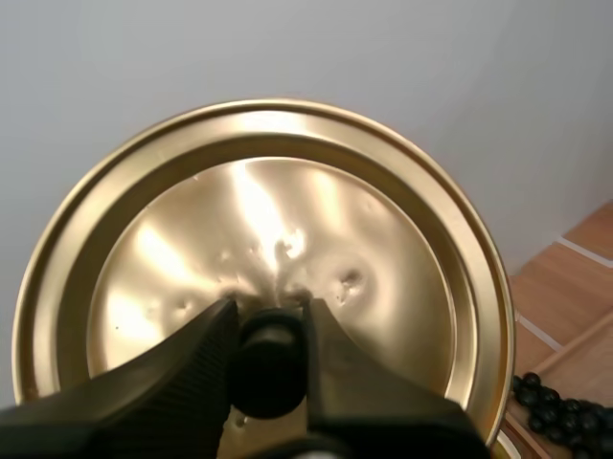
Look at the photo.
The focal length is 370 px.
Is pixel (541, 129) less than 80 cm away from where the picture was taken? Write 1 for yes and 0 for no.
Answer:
1
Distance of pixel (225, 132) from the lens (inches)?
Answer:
~5.8 in
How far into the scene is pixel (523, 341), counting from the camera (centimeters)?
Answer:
~54.7 cm
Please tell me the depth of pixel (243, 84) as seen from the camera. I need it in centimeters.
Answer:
~33.4 cm
